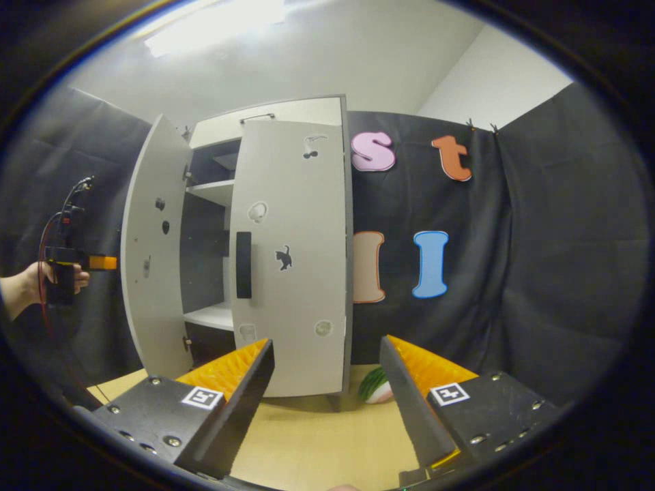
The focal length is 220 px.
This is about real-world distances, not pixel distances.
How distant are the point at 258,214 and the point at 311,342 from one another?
0.37 m

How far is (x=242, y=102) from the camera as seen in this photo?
5.544 feet

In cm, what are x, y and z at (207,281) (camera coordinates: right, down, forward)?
(-43.3, 14.4, 69.2)

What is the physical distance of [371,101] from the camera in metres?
1.87

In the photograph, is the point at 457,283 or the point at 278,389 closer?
the point at 278,389

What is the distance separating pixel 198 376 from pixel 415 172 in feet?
3.32

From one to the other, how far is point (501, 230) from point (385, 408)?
988mm

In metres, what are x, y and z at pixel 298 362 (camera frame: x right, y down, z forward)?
(-0.073, 0.337, 0.479)

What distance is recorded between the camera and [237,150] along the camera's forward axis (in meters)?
0.64

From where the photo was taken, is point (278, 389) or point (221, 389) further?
point (278, 389)

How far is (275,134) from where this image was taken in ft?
1.61

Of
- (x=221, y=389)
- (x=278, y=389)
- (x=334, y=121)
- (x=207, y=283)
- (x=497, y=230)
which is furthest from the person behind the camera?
(x=497, y=230)

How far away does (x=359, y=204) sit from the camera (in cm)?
88.4

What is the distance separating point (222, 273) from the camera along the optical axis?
80.3 centimetres

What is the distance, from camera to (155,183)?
0.42 meters

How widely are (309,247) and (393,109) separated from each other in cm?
247.6

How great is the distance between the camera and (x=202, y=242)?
676 millimetres

